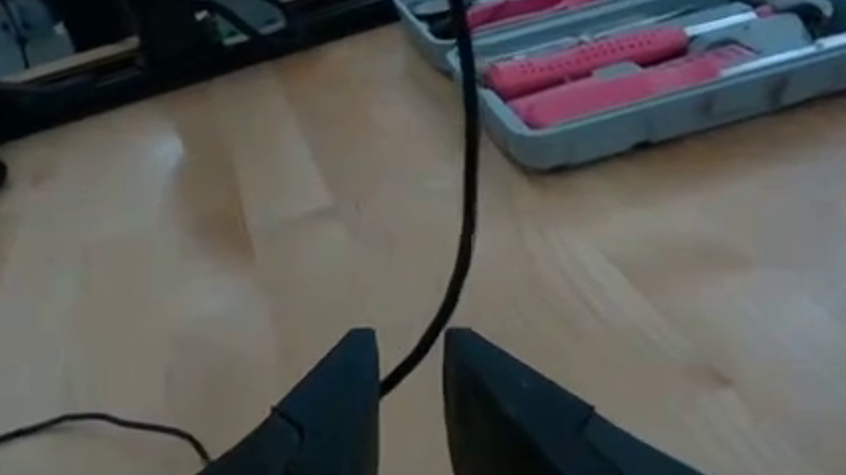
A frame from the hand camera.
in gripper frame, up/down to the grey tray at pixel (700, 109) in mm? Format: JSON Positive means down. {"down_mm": -11}
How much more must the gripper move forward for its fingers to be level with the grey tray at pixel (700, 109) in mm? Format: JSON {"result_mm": 196}
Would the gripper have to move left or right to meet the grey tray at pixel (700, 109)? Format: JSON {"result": "right"}
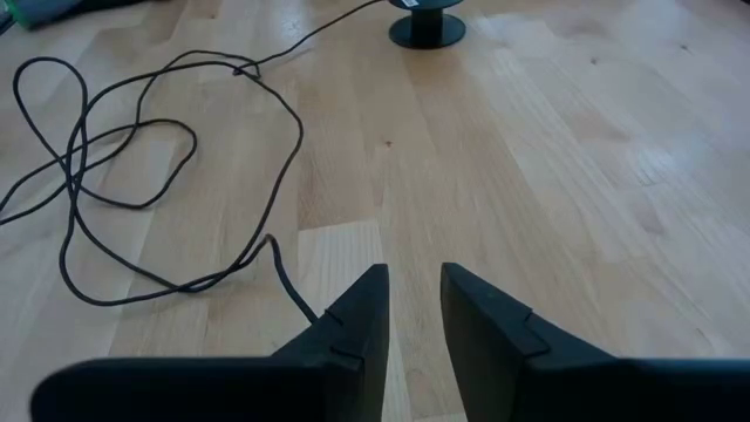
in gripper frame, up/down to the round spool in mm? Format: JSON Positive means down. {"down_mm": -88}
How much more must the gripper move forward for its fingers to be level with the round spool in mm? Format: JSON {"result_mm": 264}
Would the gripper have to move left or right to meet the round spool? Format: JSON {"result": "right"}
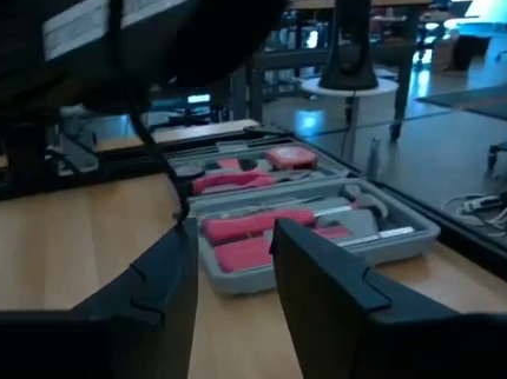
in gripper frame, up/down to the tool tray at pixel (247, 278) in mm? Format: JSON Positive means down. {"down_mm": 121}
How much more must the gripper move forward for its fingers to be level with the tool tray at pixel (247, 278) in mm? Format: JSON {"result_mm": 142}
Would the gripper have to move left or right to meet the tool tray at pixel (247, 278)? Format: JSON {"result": "right"}
